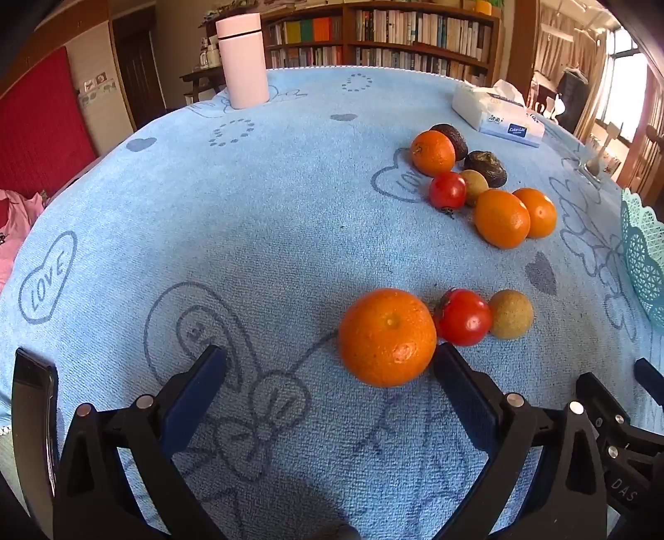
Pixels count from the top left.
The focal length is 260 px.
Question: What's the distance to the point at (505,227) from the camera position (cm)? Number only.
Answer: 12.8

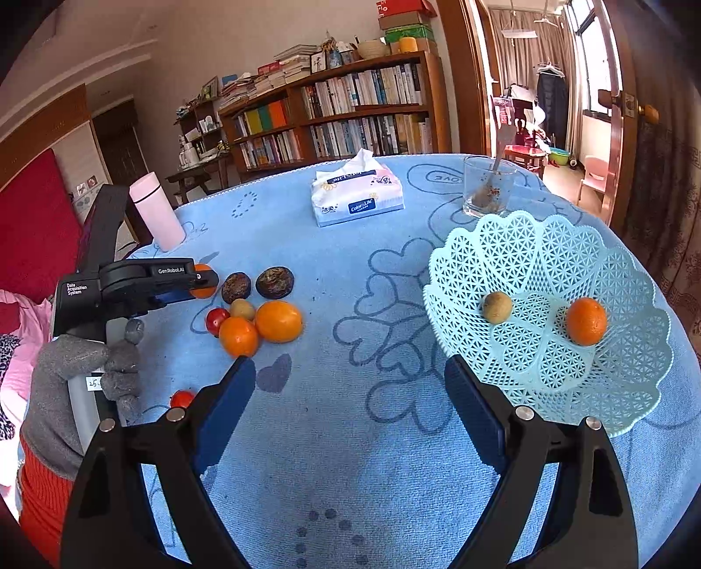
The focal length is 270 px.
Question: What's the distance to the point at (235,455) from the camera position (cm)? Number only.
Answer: 15.7

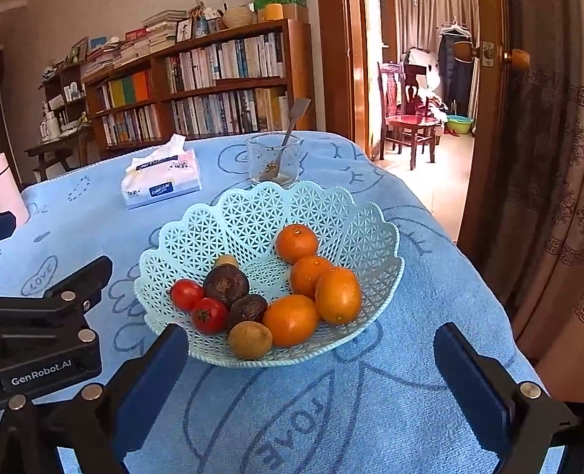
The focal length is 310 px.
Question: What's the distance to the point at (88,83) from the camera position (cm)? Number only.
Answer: 162.7

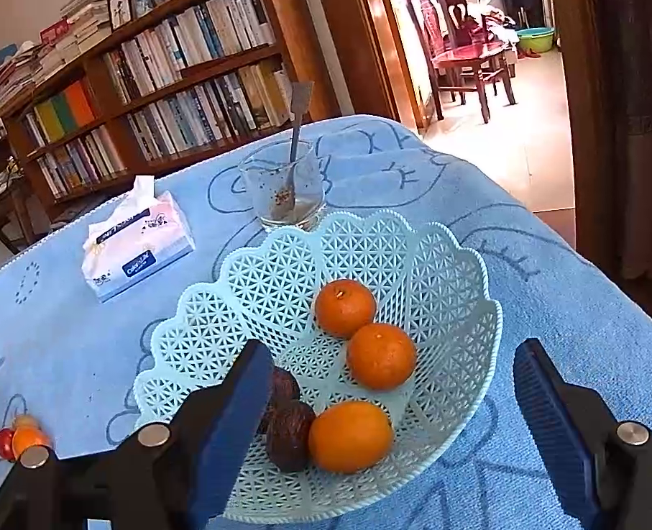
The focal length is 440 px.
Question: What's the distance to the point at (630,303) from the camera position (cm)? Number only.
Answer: 19.9

